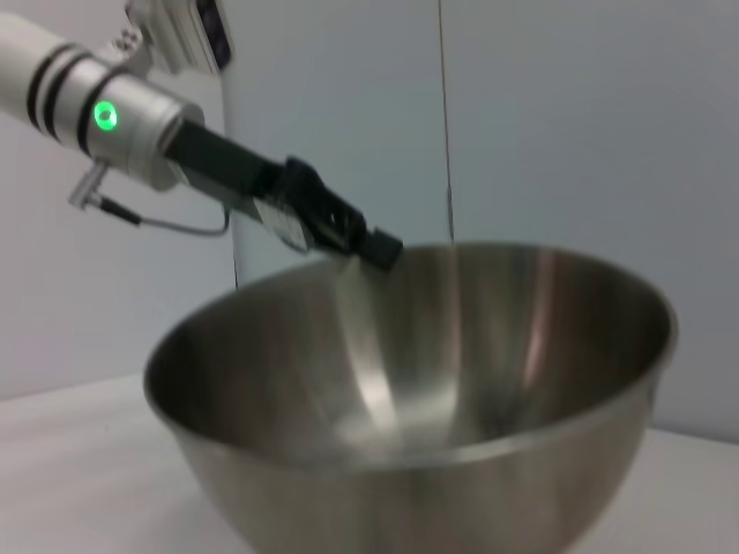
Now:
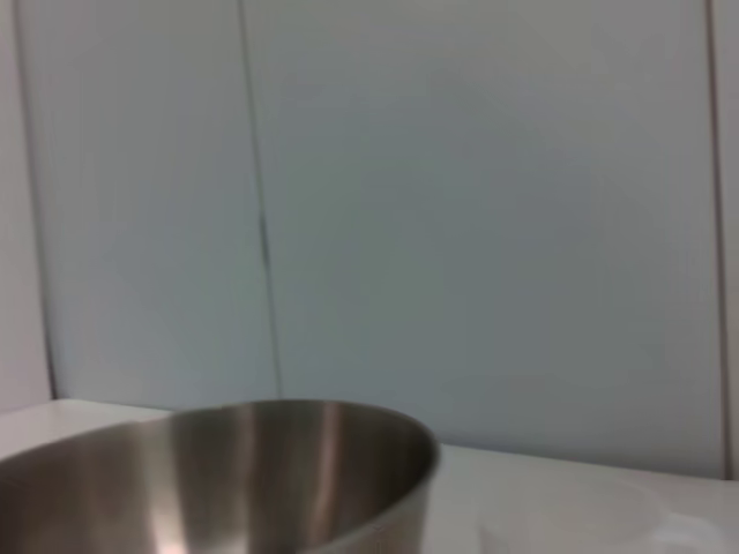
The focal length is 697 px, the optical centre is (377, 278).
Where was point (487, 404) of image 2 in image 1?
[687, 387]
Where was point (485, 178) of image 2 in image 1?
[702, 144]
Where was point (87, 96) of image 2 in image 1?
[282, 66]
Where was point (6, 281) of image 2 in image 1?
[204, 240]
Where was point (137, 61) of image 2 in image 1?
[332, 31]
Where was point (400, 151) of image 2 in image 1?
[603, 116]
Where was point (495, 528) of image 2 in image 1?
[704, 514]
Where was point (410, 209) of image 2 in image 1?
[611, 177]
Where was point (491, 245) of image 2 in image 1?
[704, 217]
